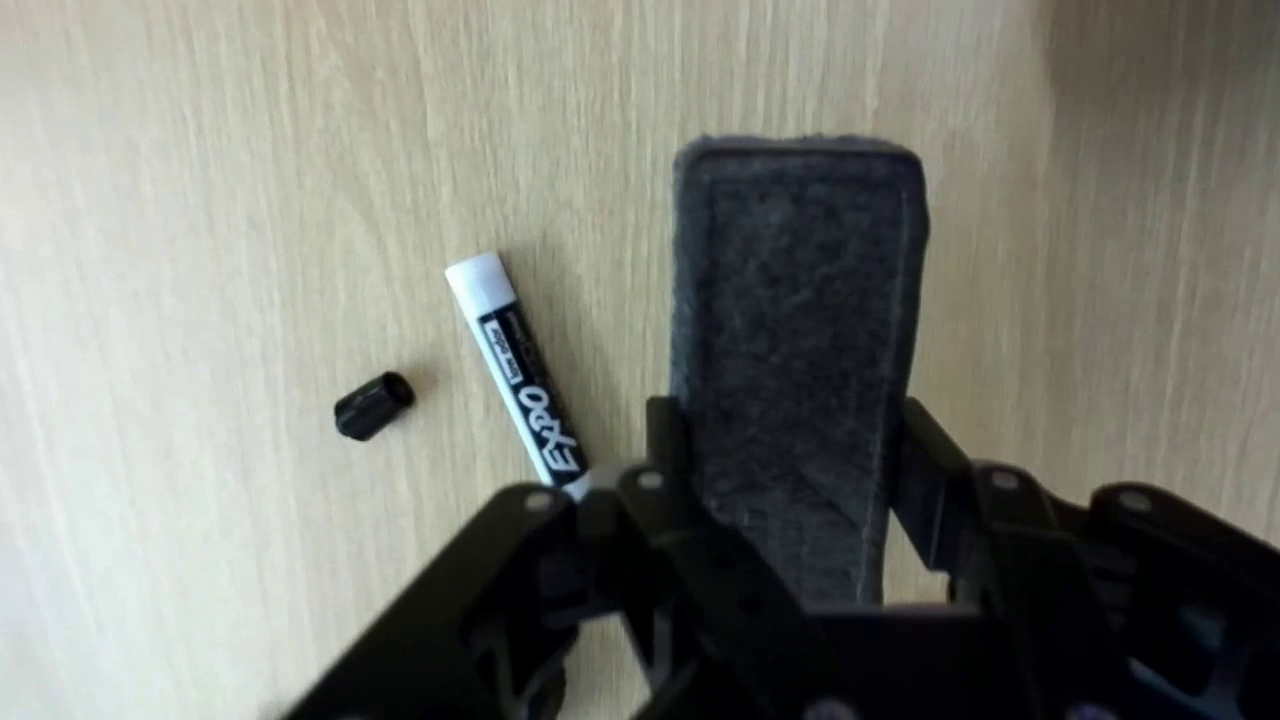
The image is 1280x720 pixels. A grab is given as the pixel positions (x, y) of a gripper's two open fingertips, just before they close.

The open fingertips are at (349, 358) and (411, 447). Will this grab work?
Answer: Yes

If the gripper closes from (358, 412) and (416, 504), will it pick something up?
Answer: No

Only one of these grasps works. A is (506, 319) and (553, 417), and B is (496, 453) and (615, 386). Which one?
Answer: B

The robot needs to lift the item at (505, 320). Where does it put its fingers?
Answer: [[484, 386], [577, 350]]

